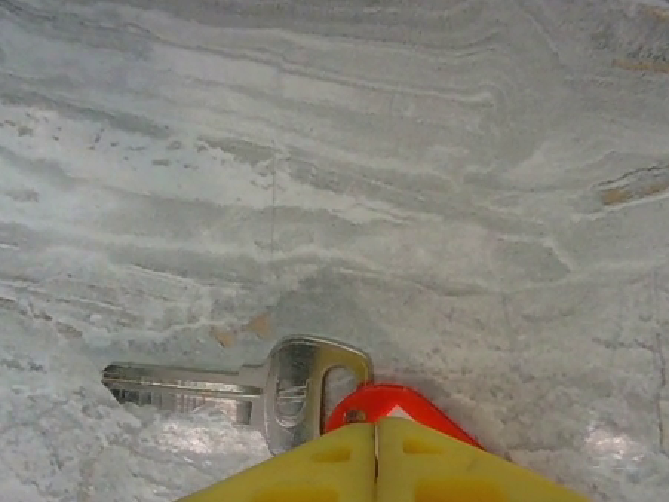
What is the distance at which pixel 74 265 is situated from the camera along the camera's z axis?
0.115 m

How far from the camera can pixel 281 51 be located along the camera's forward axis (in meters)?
0.102

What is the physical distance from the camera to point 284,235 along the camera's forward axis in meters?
0.107

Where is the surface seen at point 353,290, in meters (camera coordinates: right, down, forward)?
(0.004, 0.007, 0.106)

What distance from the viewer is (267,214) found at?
10.7 cm

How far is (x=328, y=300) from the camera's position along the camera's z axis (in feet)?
0.351

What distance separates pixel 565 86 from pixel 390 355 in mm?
56

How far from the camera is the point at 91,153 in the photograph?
0.365ft

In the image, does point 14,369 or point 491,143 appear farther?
point 14,369

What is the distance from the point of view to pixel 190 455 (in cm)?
11.6

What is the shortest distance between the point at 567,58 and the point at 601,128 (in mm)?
13

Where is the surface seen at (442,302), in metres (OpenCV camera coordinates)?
(0.019, 0.009, 0.103)

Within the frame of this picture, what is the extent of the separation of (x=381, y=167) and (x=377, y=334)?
30 mm

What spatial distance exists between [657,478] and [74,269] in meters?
0.115

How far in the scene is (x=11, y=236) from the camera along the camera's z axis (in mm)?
117
